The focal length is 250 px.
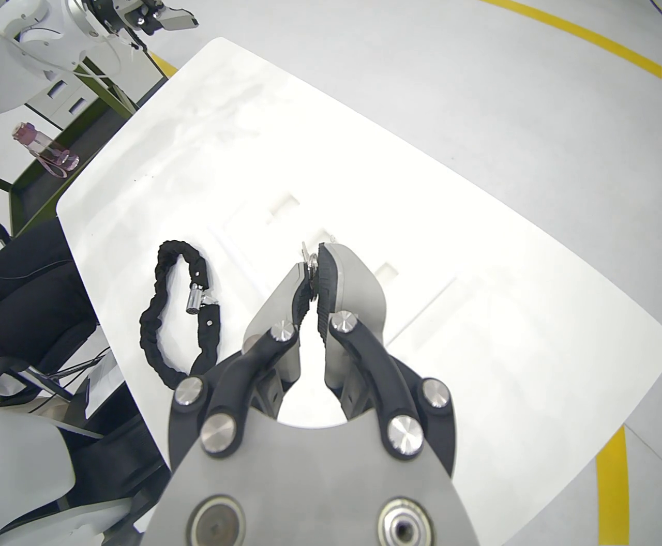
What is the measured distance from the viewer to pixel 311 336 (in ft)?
1.105

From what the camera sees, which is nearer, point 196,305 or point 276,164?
point 196,305

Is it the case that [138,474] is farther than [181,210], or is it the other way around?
[138,474]

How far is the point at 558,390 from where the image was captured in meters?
0.251

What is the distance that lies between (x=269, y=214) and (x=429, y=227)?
232mm

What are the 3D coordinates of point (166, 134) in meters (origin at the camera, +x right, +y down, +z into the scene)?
(-0.335, -0.287, 0.527)

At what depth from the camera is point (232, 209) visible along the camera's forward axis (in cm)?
38.8

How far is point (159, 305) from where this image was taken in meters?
0.406

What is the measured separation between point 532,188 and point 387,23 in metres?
1.233

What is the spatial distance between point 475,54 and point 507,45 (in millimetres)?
164

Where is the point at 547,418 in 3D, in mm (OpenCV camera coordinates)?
(253, 169, 247)

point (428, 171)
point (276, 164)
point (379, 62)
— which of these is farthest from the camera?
point (379, 62)

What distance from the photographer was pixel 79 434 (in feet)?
1.890

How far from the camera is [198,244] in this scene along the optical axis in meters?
0.434

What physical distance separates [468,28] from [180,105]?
151.4cm

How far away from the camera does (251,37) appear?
1576 mm

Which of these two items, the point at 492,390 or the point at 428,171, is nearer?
the point at 492,390

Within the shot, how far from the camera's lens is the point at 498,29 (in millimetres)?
1101

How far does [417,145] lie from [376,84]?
432 millimetres

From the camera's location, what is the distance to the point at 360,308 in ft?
0.312

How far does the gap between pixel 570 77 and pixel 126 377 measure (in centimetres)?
186.0

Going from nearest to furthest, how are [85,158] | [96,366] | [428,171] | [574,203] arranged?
[428,171] → [96,366] → [574,203] → [85,158]

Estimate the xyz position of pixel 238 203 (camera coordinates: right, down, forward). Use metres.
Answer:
(-0.129, -0.096, 0.389)
